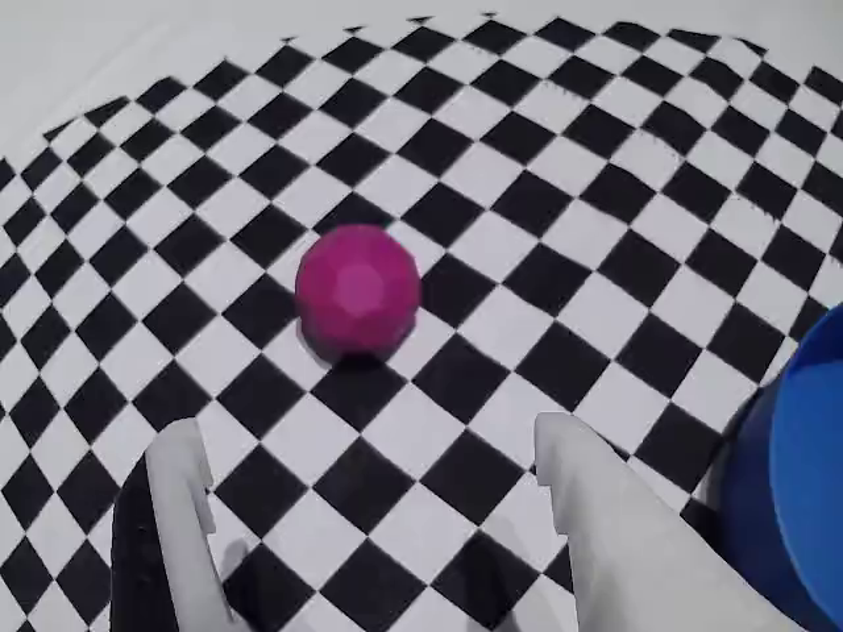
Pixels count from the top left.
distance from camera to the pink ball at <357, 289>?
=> ~17.9 cm.
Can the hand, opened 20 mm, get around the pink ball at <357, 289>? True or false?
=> False.
